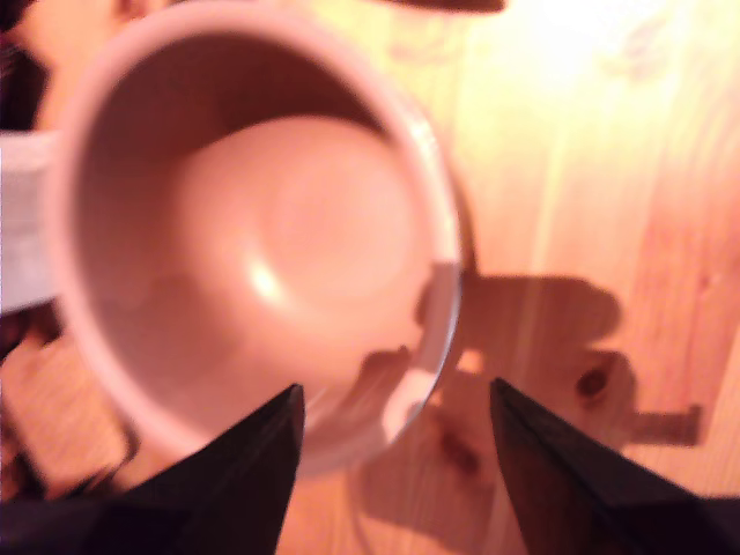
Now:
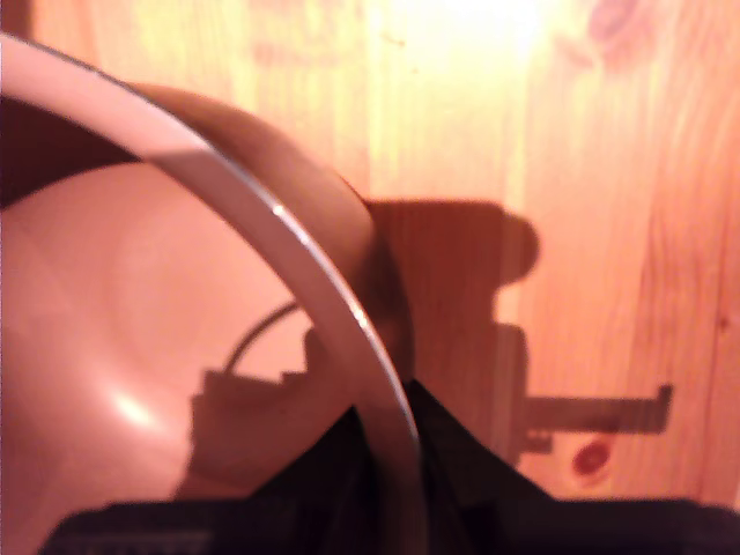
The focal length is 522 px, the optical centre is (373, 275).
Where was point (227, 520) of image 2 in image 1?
on the gripper
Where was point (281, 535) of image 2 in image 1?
on the gripper
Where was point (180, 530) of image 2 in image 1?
on the gripper
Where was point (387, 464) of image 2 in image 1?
moved
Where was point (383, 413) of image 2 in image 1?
moved
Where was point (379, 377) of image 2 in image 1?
moved
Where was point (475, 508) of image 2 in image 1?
on the gripper
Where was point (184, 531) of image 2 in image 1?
on the gripper
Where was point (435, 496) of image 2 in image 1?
on the gripper
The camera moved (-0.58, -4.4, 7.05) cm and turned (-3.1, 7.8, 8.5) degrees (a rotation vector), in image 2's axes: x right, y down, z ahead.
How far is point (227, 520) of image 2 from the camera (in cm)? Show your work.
In image 1: it moves with the camera, so can't triangulate
Depth ≈ 5.6 cm
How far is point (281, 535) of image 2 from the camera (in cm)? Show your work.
In image 1: it moves with the camera, so can't triangulate
Depth ≈ 5.3 cm
